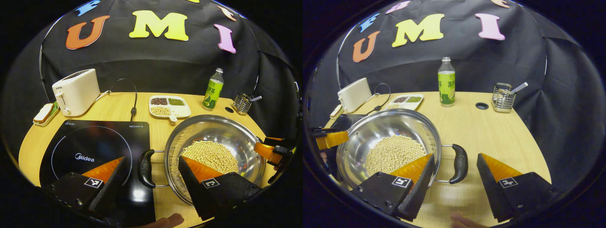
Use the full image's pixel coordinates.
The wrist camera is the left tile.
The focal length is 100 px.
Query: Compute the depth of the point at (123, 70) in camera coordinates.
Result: 52.5 centimeters.
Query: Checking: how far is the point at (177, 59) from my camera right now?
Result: 48.0 centimeters.
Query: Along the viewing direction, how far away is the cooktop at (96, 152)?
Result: 16.9 centimeters.
